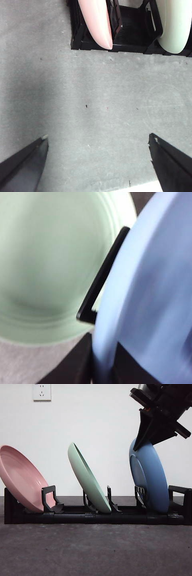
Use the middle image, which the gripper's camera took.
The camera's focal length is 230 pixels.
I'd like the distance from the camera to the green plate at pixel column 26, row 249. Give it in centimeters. 22.8 cm
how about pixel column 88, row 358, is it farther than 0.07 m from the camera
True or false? true
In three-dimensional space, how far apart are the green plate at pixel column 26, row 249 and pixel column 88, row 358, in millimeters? 162 mm
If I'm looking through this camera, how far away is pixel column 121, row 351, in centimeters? 9.7 cm
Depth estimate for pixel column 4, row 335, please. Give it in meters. 0.214 m
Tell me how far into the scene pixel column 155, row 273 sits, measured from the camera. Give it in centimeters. 14.1 cm
